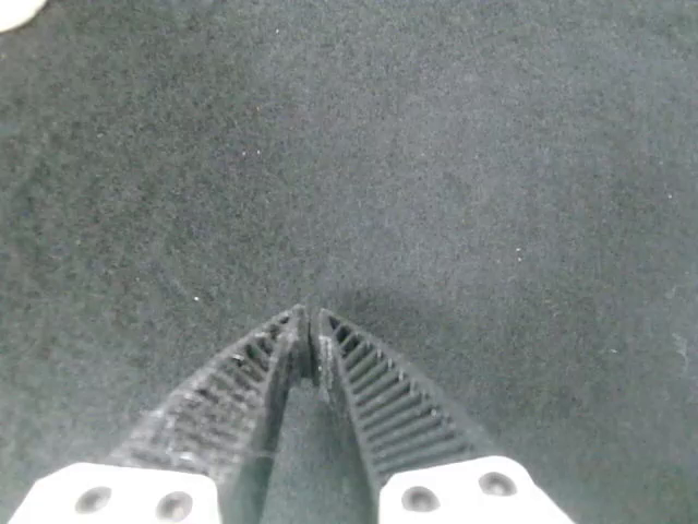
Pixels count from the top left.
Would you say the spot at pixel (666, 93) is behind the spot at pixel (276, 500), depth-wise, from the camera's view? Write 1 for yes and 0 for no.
1
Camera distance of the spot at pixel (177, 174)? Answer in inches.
5.4
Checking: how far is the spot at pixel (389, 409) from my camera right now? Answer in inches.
3.6
